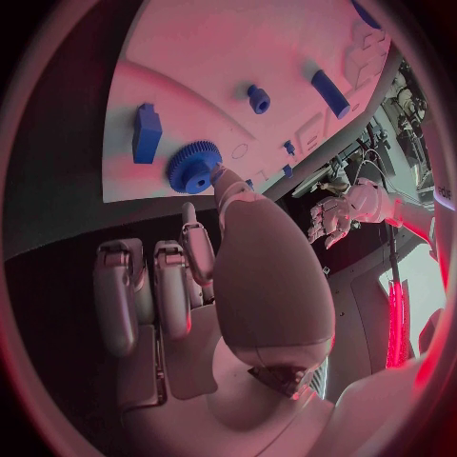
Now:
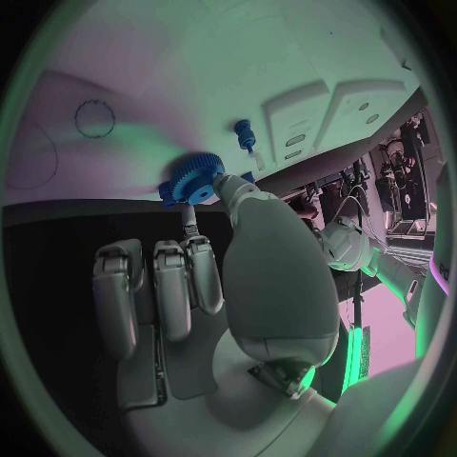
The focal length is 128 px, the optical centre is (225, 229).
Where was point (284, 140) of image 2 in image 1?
[306, 141]
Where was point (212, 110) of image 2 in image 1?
[277, 140]
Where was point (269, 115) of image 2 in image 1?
[299, 135]
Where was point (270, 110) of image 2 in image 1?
[299, 133]
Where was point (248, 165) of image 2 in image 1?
[287, 160]
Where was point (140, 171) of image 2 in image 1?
[240, 173]
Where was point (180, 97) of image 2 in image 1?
[269, 139]
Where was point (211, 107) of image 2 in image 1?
[277, 139]
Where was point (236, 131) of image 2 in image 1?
[285, 146]
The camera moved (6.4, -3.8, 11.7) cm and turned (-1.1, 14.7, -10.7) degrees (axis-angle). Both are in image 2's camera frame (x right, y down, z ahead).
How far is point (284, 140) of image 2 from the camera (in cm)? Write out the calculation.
In image 1: (306, 141)
Lens distortion: too large to triangulate
Depth by eye ≈ 11.5 cm
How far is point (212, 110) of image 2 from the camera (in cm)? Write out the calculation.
In image 1: (277, 140)
Lens distortion: too large to triangulate
Depth by eye ≈ 7.2 cm
